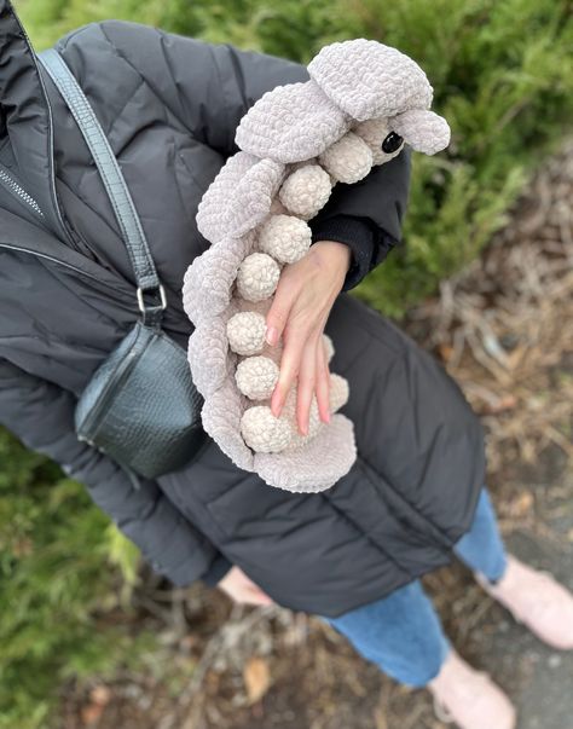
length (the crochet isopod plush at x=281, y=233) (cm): 39
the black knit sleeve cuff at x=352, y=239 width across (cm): 7
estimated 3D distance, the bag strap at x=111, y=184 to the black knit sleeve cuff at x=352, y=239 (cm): 25
